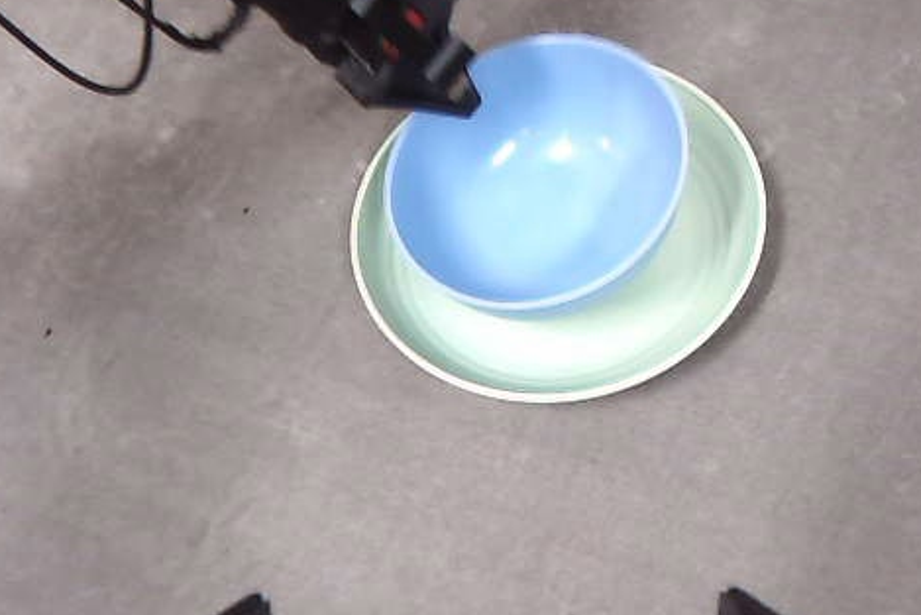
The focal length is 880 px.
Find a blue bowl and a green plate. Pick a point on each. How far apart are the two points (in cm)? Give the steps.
Blue bowl: pixel (537, 164), depth ≈ 46.4 cm
Green plate: pixel (694, 293), depth ≈ 42.5 cm
Gap in the image plane ≈ 10.4 cm
Depth gap = 46.4 − 42.5 = 3.9 cm
Total distance = √(gap in the image plane² + depth gap²) = √(10.4² + 3.9²) = 11.1 cm
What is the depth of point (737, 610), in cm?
11.4
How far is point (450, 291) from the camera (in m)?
0.404
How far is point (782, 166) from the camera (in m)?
0.454
